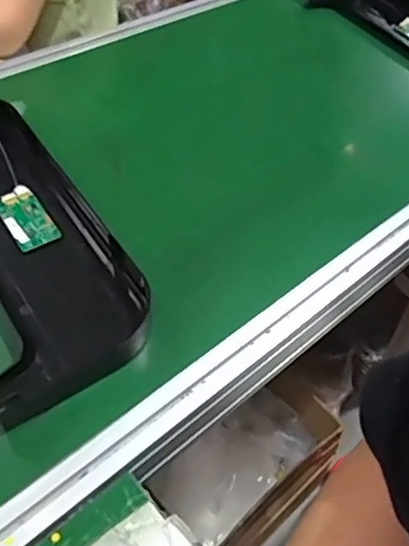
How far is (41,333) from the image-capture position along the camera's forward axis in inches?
25.71

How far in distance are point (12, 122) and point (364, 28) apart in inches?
27.47

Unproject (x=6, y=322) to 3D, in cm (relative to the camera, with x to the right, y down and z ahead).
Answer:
(-21.0, 5.0, 66.2)

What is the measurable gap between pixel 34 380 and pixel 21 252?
17.4cm

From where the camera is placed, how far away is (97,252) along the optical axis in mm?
722

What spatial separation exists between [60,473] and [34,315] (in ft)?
0.57

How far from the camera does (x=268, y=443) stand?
1235mm

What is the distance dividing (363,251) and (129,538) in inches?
16.83

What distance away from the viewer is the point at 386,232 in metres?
0.75

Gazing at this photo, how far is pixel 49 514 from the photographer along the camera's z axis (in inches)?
21.72

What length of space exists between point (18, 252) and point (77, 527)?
12.74 inches

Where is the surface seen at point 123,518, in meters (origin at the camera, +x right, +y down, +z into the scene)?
(-0.067, 0.213, 0.540)

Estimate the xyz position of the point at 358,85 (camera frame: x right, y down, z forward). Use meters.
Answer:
(0.312, -0.381, 1.104)

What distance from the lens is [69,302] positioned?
67.8 centimetres

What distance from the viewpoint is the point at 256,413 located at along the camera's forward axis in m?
1.24

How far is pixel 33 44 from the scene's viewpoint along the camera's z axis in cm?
111.0

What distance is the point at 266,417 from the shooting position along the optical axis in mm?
1241

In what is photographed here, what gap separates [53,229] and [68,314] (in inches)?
4.94
